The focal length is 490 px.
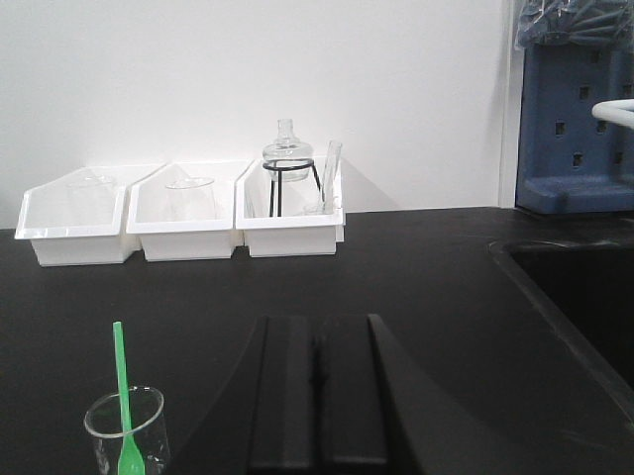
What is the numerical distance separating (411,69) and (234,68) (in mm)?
303

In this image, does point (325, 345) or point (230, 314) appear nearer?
point (325, 345)

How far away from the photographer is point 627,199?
77.8 centimetres

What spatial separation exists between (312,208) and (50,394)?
0.437 metres

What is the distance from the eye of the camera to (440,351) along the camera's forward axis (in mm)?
468

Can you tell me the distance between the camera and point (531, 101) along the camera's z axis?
32.15 inches

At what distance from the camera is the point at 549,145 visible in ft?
2.743

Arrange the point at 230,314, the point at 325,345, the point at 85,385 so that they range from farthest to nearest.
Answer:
the point at 230,314, the point at 85,385, the point at 325,345

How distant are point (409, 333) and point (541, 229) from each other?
383 millimetres

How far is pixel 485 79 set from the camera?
2.754ft

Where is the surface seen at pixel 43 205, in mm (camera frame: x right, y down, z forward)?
(-413, -26, 754)

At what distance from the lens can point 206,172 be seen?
893 mm

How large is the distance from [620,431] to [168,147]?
2.558 feet

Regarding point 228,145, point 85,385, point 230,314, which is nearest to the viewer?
point 85,385

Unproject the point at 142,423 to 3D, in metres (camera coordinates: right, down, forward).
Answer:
(-0.106, 0.124, 0.306)

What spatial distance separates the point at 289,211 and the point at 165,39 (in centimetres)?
37.9

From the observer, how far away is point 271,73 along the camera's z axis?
849 mm

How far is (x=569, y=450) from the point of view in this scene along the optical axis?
1.134 ft

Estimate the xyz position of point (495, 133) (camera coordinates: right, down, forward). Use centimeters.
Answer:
(31.8, -15.7, 86.5)

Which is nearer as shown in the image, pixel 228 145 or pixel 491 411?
pixel 491 411

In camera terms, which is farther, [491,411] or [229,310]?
[229,310]

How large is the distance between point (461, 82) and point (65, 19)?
0.676 metres

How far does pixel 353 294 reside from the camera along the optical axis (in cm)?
59.3
